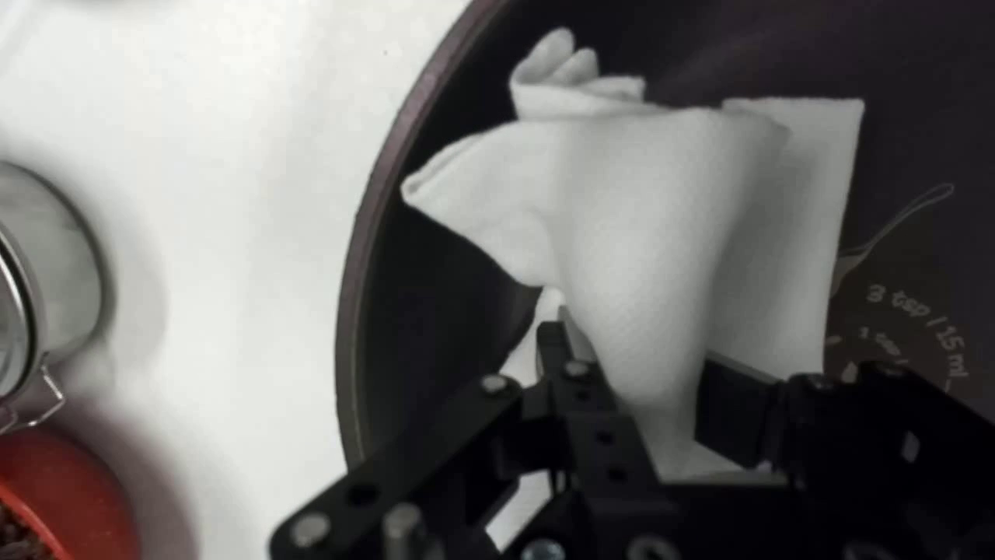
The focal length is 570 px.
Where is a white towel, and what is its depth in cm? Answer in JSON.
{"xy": [654, 208], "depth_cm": 12.5}
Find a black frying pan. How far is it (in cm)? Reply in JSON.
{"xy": [433, 308], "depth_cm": 18.4}
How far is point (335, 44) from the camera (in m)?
0.20
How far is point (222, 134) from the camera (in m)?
0.21
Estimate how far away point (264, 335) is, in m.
0.24
